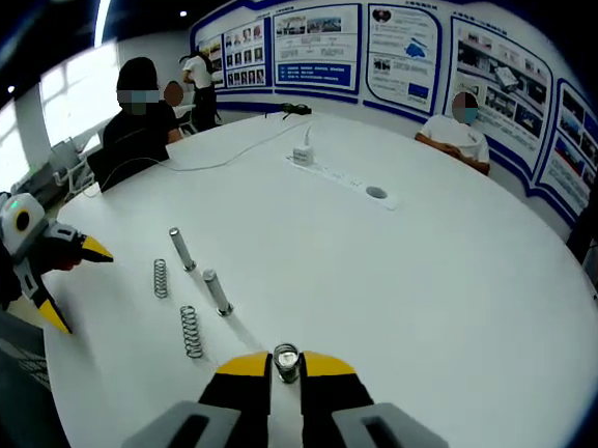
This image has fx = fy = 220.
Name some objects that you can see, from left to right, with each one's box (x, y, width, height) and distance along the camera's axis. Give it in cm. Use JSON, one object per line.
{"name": "metal spring", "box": [153, 258, 15, 41], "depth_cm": 24.0}
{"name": "metal spring", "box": [180, 305, 23, 54], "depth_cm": 17.9}
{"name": "white power strip", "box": [285, 153, 113, 58], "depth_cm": 35.7}
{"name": "white power adapter", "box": [293, 145, 20, 21], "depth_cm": 41.2}

